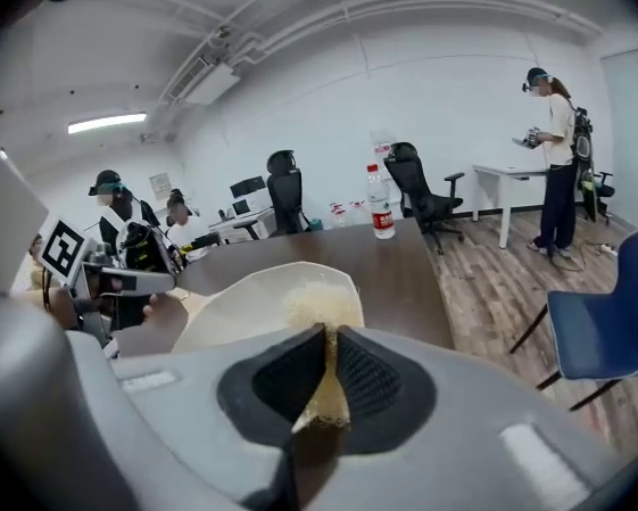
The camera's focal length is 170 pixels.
Operator: Find the depth of pixel 428,264.
A. 0.37 m B. 0.21 m
Robot: A. 0.37 m
Operator: Does pixel 334,115 appear deeper in the image than pixel 457,297?
A. Yes B. No
Robot: A. Yes
Operator: What depth would a depth sensor at the camera report for pixel 229,229?
A. 2.24 m B. 1.26 m
Robot: A. 2.24 m
Operator: Estimate depth: pixel 464,192.
A. 2.55 m B. 1.76 m
Robot: B. 1.76 m
Operator: How far away from the viewer does pixel 329,161 sit?
A. 2.26 m B. 1.46 m
Robot: A. 2.26 m
